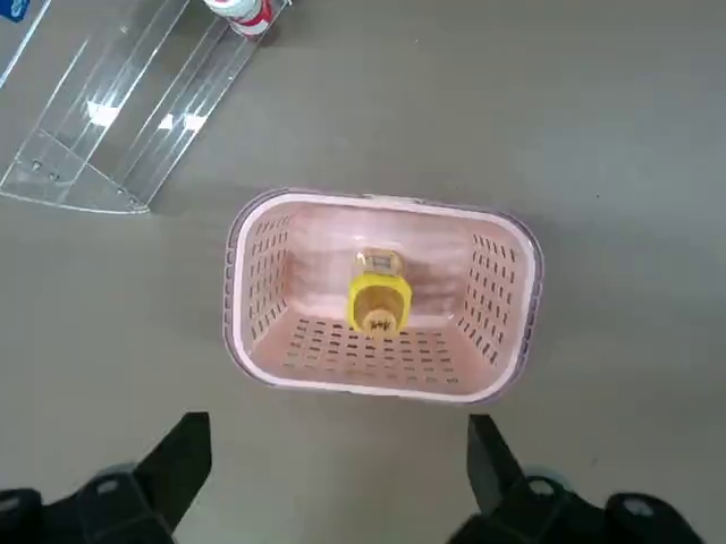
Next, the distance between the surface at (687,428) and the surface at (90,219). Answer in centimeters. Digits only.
89.8
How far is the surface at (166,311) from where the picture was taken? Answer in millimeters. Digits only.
605
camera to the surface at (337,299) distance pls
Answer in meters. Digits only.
0.596
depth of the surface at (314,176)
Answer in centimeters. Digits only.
56.5
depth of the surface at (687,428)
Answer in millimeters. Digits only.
648
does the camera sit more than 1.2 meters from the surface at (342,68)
no
